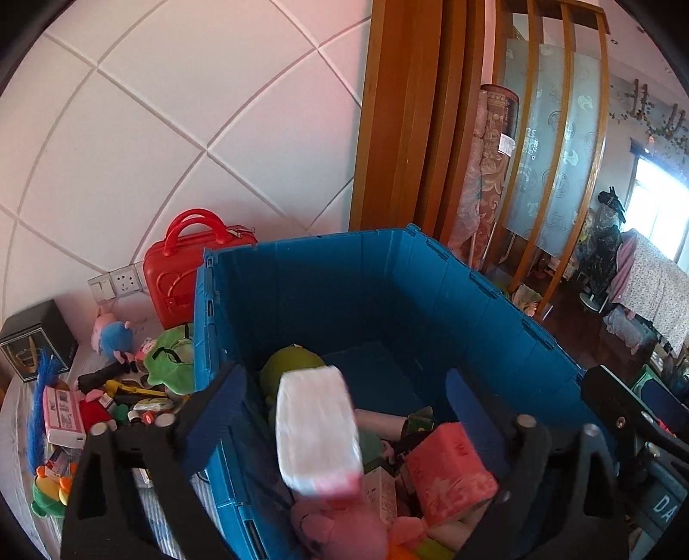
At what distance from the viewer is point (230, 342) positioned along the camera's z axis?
12.49 inches

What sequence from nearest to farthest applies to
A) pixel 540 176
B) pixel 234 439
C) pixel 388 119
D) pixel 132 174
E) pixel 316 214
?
pixel 234 439 < pixel 132 174 < pixel 388 119 < pixel 316 214 < pixel 540 176

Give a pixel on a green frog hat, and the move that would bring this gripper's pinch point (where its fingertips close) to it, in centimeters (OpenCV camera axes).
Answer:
[169,358], offset (-37.2, 10.8, 33.7)

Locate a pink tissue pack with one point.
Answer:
(62, 414)

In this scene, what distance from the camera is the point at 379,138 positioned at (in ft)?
2.204

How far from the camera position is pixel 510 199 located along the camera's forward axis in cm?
116.8

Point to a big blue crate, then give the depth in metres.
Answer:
[327,293], 0.533 metres

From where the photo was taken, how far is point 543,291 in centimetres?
234.0

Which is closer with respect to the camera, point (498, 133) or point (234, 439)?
point (234, 439)

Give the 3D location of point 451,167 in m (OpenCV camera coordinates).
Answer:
(0.412, -0.473, 0.870)

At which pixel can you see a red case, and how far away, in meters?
(180, 276), 0.518 meters

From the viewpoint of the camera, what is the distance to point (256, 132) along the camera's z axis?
585 mm

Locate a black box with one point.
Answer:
(38,340)

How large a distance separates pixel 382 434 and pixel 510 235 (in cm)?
150.5

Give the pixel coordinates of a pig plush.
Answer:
(111, 336)

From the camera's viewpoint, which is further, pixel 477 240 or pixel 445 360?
pixel 477 240

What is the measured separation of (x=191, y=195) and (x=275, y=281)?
37.4cm

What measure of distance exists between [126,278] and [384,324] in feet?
2.356

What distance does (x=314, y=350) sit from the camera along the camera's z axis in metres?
0.603

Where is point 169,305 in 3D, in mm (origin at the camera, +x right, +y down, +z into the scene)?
(-416, 33, 535)

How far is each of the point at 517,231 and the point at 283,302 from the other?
4.521ft

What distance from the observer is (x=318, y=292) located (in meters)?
0.523

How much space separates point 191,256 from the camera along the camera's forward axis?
1.707 feet
